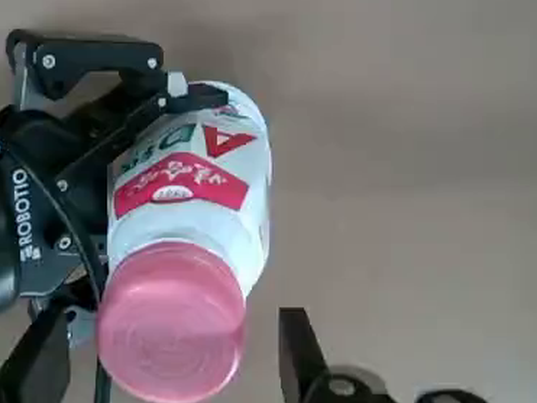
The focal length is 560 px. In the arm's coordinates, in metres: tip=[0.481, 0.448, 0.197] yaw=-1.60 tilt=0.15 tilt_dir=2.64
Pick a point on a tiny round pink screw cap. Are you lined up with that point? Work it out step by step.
Tiny round pink screw cap: at (172, 339)
Spot straight below the gripper: (176, 326)
Error right in the image ≈ 0.001 m
Error up in the image ≈ 0.003 m
Image right, in the arm's axes = (cos(yaw), sin(yaw)) = (cos(-1.60), sin(-1.60)) = (-0.029, -1.000)
Image up, in the arm's axes = (-sin(yaw), cos(yaw)) = (1.000, -0.029)
Move = error right × image right + error up × image up = 0.001 × (-0.029, -1.000) + 0.003 × (1.000, -0.029) = (0.003, -0.001) m
Goal = tip + move = (0.481, 0.448) + (0.003, -0.001) = (0.484, 0.447) m
Distance to move = √(0.003² + (-0.001)²) = 0.003 m
Lined up (within 0.02 m)? 0.003 < 0.02, so yes
